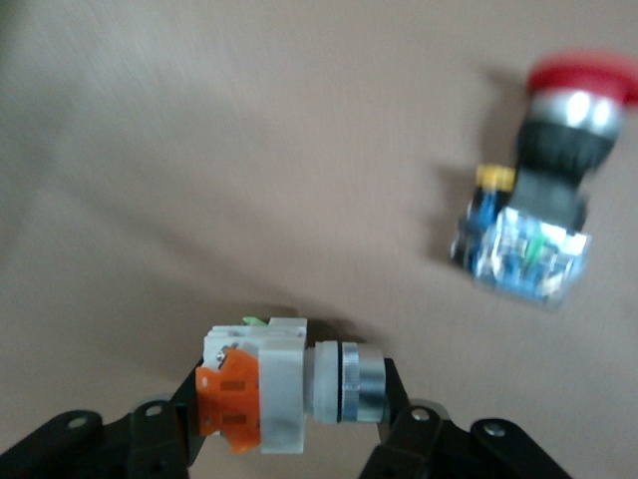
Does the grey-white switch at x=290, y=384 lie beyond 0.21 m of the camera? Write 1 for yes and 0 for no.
0
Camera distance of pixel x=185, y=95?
0.145 m
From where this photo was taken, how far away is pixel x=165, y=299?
0.156 m
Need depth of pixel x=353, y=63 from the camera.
0.144 m
